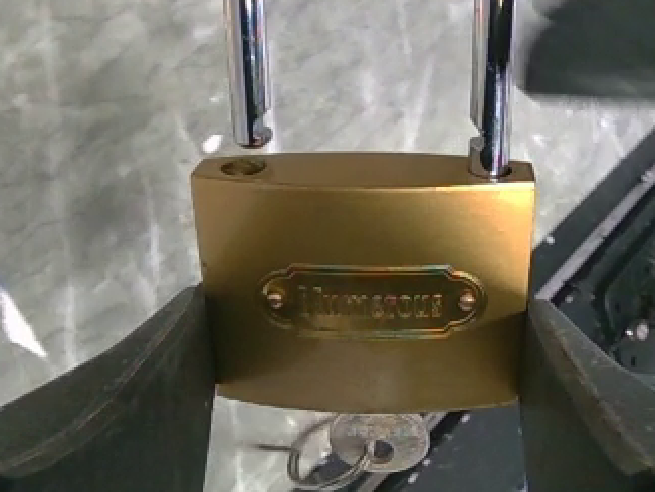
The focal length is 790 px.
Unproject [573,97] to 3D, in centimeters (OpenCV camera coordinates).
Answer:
(3.5, -2.1, 11.0)

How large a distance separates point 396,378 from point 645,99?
2.51 inches

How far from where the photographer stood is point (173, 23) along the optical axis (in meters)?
0.271

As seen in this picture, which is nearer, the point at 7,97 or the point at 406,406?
the point at 406,406

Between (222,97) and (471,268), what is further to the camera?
(222,97)

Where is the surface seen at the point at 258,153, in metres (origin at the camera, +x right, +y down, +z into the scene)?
(-0.012, -0.016, 0.140)

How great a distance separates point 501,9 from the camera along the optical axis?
0.119 meters

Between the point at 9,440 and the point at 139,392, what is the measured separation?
0.72 inches

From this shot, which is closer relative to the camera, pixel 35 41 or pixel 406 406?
pixel 406 406

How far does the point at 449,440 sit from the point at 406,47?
183 mm

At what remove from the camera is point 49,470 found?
7.6 centimetres

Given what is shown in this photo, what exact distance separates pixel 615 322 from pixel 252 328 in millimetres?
358

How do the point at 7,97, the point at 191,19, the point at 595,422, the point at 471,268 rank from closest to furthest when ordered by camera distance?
1. the point at 595,422
2. the point at 471,268
3. the point at 7,97
4. the point at 191,19

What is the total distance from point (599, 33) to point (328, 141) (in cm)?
21.8

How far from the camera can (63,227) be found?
0.252 m

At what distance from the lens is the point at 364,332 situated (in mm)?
137

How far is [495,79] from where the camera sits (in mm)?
122

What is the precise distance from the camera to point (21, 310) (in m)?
0.246

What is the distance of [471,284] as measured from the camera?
0.131 metres

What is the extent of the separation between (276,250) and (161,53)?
0.521 feet

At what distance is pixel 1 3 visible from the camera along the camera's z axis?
23.7 centimetres

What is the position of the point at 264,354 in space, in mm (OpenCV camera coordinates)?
(-11, 19, 142)

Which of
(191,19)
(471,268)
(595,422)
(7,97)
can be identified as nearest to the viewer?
(595,422)
